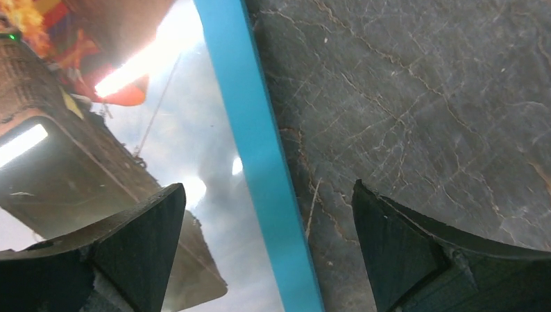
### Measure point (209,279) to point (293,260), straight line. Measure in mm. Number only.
63

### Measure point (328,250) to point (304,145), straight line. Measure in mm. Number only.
67

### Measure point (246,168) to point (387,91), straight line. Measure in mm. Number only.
85

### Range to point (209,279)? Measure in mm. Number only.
193

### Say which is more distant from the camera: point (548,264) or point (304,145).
point (304,145)

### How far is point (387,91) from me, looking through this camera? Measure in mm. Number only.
160

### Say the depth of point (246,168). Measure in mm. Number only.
152

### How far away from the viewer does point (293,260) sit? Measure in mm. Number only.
167

